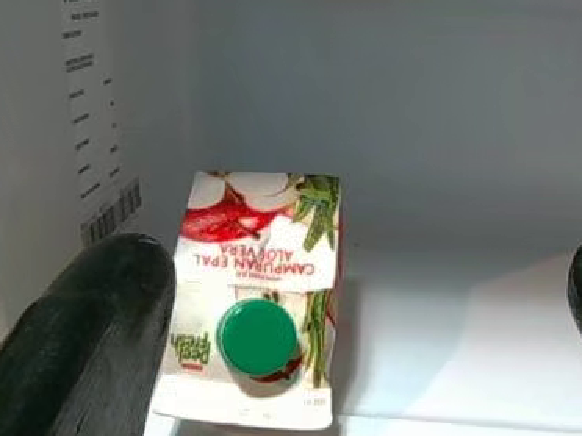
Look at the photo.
Operator: Point column 213, row 352 vs point column 359, row 324, which is nearer the lens?
Robot: Point column 213, row 352.
Operator: If you measured from the camera, would point column 210, row 249 or point column 5, row 368 be closer?
Robot: Point column 5, row 368.
Operator: what is distance of point column 174, row 30 to the camera
Robot: 35.6 cm.
Operator: Could you tell me how far apart point column 387, row 385 and point column 174, row 30 really are?
Robot: 22.7 cm.
Operator: Say the depth of point column 387, row 385.
Robot: 26.1 cm.
Operator: Depth estimate for point column 0, row 47, please.
Robot: 21.3 cm.
